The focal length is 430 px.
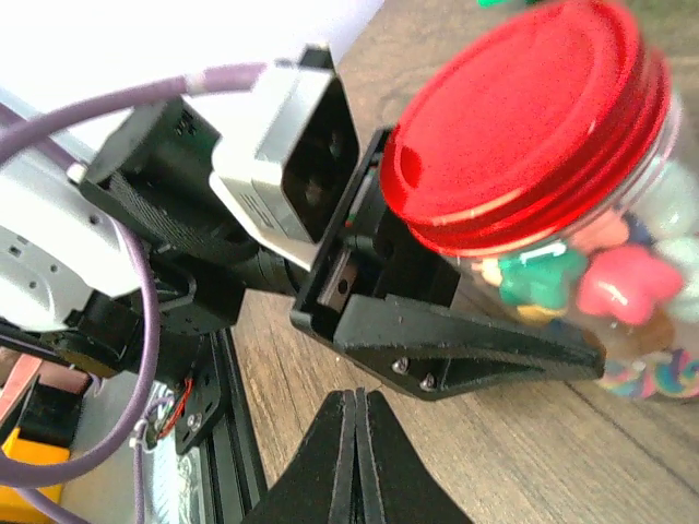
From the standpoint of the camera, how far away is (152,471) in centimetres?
40.3

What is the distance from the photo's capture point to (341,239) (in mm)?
168

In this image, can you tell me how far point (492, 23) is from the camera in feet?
1.166

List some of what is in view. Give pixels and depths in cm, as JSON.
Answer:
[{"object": "jar", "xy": [524, 120], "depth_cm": 8.7}]

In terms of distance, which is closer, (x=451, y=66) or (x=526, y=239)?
(x=526, y=239)

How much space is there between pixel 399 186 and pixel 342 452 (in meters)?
0.064

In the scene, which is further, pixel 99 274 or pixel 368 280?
pixel 99 274

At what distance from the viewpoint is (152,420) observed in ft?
1.467

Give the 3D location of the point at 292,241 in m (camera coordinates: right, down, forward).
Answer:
(-0.020, -0.007, 0.157)

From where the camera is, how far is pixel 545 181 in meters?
0.079

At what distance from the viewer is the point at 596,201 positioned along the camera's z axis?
0.081 metres

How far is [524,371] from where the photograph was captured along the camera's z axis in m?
0.144

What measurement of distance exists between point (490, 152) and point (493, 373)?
0.094 m

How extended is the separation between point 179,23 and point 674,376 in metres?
0.652

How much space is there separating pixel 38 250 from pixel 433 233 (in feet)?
1.019

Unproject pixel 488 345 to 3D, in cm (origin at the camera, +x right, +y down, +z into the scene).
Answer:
(4.4, 2.6, 13.1)

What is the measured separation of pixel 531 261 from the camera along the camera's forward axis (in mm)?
101

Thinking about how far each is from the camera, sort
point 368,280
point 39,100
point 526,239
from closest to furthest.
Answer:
point 526,239 → point 368,280 → point 39,100
